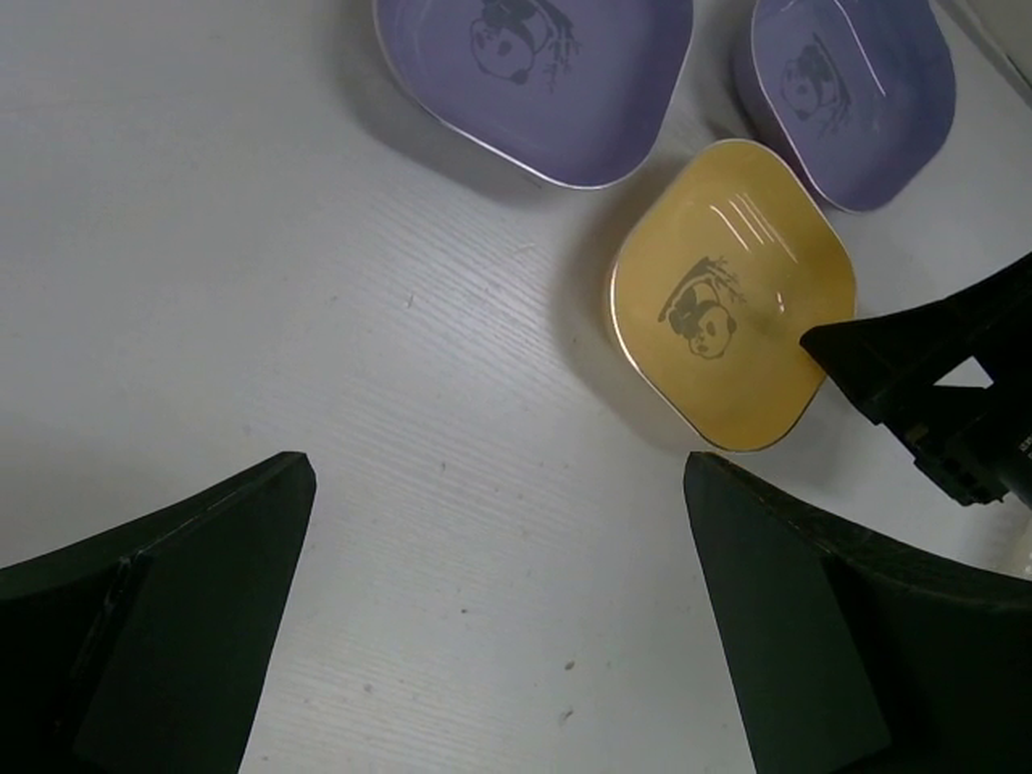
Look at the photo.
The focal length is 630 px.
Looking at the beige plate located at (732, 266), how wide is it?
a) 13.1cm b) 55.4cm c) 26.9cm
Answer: a) 13.1cm
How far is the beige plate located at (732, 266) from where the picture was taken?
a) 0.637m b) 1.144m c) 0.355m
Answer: c) 0.355m
